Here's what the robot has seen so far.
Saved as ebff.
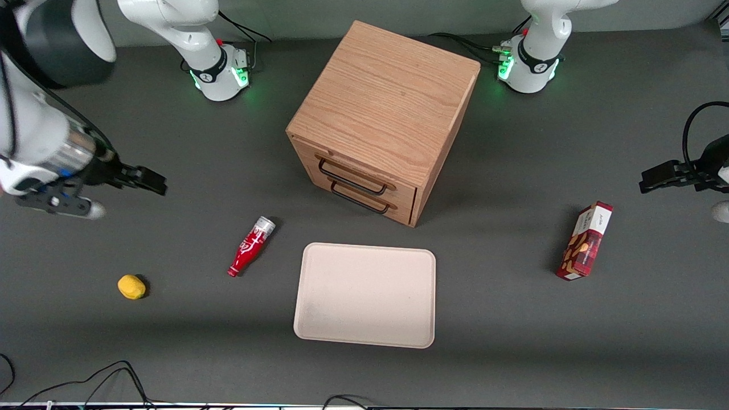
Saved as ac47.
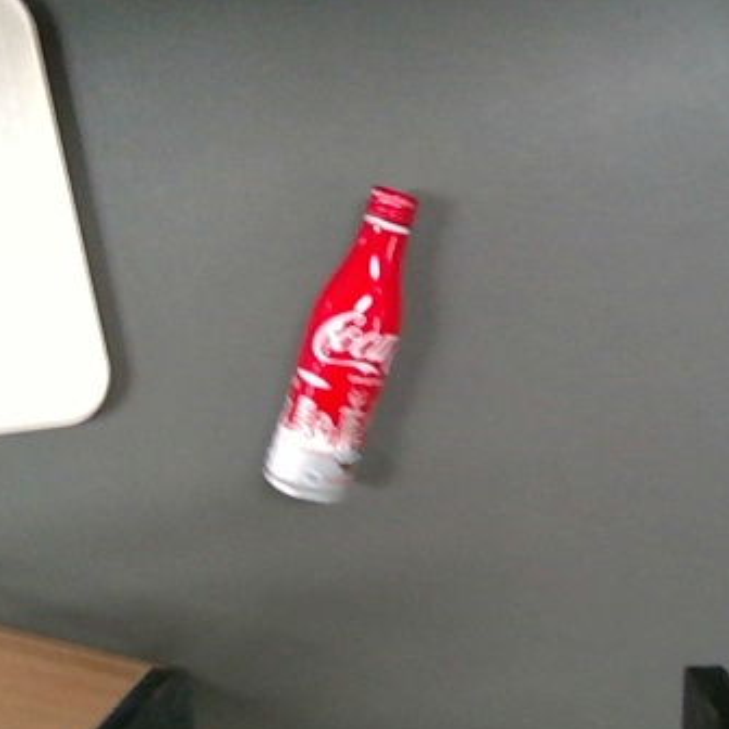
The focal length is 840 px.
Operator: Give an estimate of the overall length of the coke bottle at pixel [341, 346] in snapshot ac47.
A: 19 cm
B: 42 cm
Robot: A
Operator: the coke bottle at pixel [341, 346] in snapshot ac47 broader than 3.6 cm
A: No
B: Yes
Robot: B
